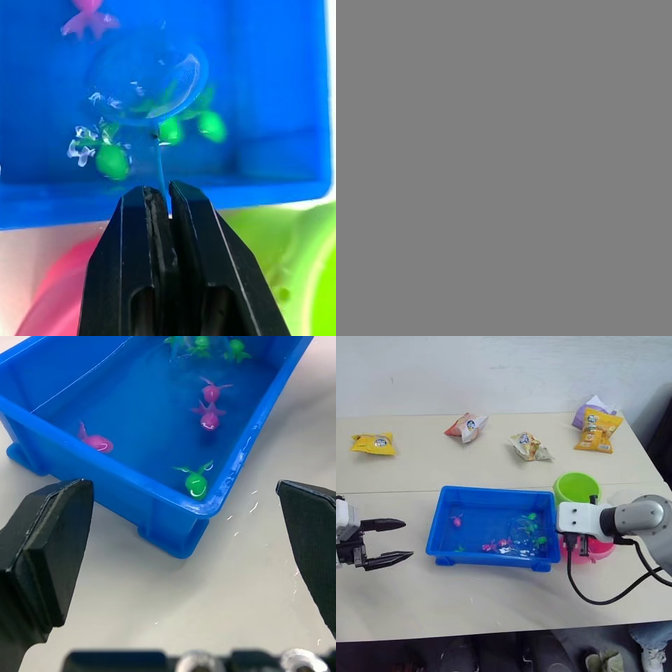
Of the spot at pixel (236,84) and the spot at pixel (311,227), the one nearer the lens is the spot at pixel (311,227).
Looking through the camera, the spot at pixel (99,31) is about 18 cm away.
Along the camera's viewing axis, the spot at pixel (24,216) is 10 cm out.
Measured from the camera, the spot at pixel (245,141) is 22 cm away.
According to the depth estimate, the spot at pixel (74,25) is 17 cm from the camera.
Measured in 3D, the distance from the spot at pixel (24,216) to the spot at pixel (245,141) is 17 cm.
